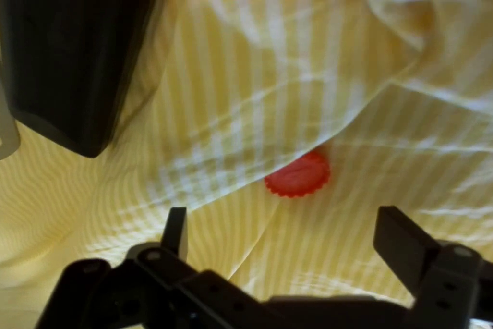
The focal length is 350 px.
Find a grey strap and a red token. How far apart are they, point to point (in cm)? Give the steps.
Grey strap: at (1, 125), depth ≈ 21.4 cm
Red token: at (299, 176), depth ≈ 17.3 cm
Difference across the image ≈ 17.4 cm
Depth difference = 21.4 - 17.3 = 4.1 cm
Total distance = √(difference across the image² + depth difference²) = √(17.4² + 4.1²) = 17.9 cm
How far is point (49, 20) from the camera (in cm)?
12.5
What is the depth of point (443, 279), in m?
0.094
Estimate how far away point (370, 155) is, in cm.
15.6
